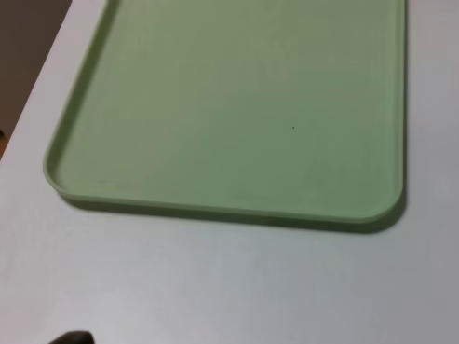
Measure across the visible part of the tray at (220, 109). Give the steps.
True size ≈ 26.4 cm
Edges: (63, 113), (403, 113)
Size in pixels = 403 - 63 = 340 px
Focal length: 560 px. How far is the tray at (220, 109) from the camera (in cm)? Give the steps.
Distance = focal length × true size / size in pixels = 560 × 26.4 / 340 = 43.5 cm
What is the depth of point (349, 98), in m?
0.452
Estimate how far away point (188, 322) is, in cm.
36.0
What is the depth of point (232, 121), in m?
0.441
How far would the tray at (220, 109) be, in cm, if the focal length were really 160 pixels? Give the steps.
Distance = focal length × true size / size in pixels = 160 × 26.4 / 340 = 12.4 cm
